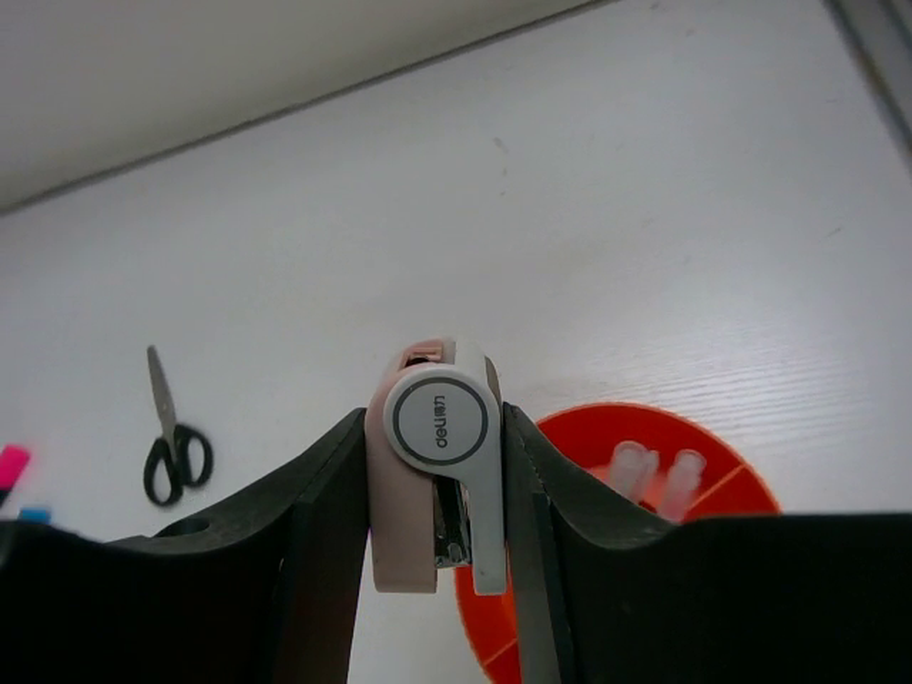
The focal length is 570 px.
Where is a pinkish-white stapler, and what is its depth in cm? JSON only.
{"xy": [432, 421], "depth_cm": 12.6}
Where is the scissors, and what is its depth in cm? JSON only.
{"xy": [168, 452], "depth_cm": 46.3}
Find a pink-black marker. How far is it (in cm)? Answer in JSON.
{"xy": [14, 456], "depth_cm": 50.9}
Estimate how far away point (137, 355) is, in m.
0.521
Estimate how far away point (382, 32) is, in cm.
52.6
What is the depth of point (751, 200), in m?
0.383
